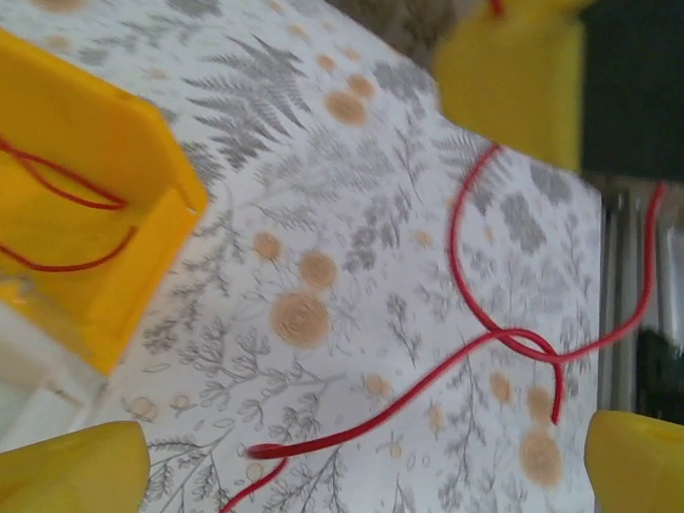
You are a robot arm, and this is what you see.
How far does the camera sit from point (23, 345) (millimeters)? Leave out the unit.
183
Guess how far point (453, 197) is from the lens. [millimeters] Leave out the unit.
434
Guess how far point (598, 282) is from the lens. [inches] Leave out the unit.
18.2
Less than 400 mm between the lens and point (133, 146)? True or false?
True
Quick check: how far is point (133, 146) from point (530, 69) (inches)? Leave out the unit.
8.7
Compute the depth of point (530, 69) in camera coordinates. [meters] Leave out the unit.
0.100
